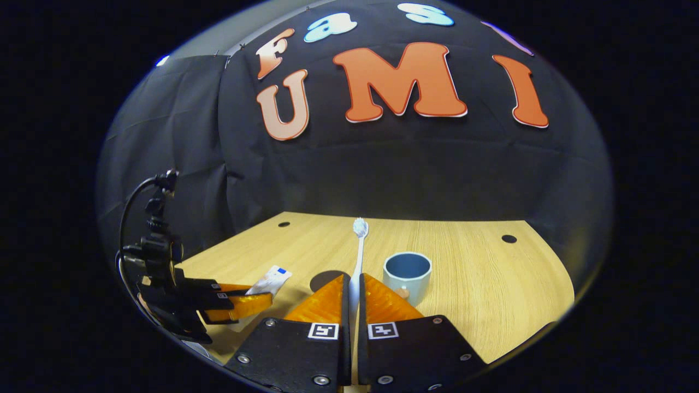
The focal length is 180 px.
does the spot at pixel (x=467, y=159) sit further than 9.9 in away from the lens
Yes
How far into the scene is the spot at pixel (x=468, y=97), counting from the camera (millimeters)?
Approximately 321 mm
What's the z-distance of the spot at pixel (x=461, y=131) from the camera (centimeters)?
Approximately 39.0 cm
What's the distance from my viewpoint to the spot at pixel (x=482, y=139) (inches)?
Approximately 14.4 in
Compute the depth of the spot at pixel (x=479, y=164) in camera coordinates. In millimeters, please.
Approximately 406 mm
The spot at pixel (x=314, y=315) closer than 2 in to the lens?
No
